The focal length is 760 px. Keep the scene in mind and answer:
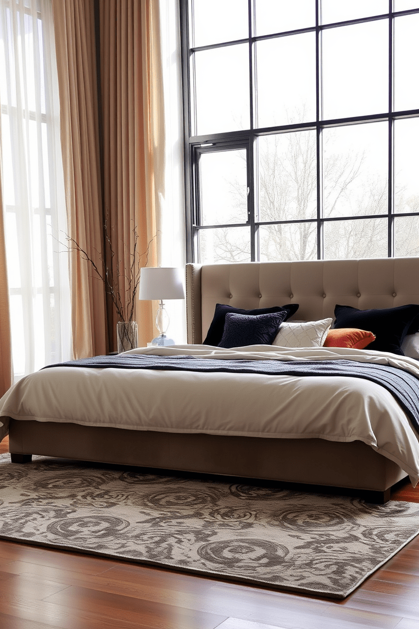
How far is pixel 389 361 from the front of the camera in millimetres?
3832

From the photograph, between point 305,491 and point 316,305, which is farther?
point 316,305

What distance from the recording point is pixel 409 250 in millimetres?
5436

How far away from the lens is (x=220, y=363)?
3.98 meters

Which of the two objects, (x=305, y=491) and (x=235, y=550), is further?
(x=305, y=491)

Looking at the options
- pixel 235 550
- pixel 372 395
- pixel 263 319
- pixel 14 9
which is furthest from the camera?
pixel 14 9

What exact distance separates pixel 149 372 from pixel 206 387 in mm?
419

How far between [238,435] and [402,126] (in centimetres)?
306

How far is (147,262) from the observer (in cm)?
623

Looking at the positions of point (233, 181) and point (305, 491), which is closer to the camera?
point (305, 491)

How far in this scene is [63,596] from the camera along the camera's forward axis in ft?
7.61

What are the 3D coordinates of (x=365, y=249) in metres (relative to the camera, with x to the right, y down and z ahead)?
(1.15, -0.48, 5.60)

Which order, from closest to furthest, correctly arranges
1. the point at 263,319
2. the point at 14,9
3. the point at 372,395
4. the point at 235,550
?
the point at 235,550
the point at 372,395
the point at 263,319
the point at 14,9

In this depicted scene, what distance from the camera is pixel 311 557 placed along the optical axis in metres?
2.53

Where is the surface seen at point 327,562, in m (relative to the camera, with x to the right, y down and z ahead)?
(0.39, 0.82, 2.48)

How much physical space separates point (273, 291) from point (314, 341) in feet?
2.67

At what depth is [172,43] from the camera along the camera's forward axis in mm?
6300

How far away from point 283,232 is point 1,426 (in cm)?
281

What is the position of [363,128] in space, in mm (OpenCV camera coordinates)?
(1136, -1364, 5625)

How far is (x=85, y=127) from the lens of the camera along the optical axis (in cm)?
635

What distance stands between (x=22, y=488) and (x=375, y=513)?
165 centimetres

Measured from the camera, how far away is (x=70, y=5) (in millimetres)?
6239

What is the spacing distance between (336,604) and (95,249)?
4648 mm
